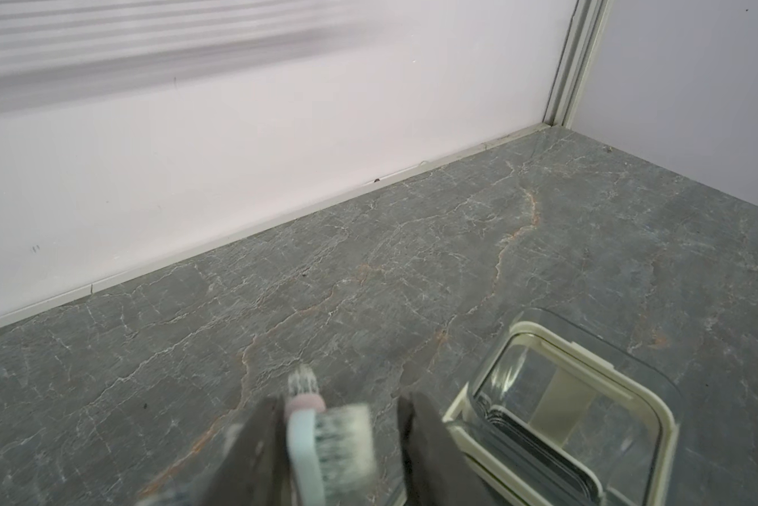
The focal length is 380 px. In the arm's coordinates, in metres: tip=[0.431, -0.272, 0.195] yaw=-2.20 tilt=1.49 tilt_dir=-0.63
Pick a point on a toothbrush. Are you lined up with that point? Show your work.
Toothbrush: at (331, 447)
Spot straight below the gripper: below the picture
Gap right in the picture ≈ -0.001 m
Gap up in the picture ≈ -0.012 m (as if seen from straight overhead; perspective puts the point's pixel above the landing spot)
Picture right, in the arm's axes = (cos(yaw), sin(yaw)) = (cos(-2.20), sin(-2.20)) = (-0.589, -0.808)
Picture up, in the arm's axes = (-sin(yaw), cos(yaw)) = (0.808, -0.589)
Move = gap right × picture right + gap up × picture up = -0.001 × (-0.589, -0.808) + (-0.012) × (0.808, -0.589) = (-0.009, 0.008) m
Target = tip + move = (0.431, -0.272) + (-0.009, 0.008) = (0.422, -0.264) m
Length of the move = √((-0.009)² + 0.008²) = 0.012 m
Lined up (within 0.02 m)? 0.012 < 0.02, so yes
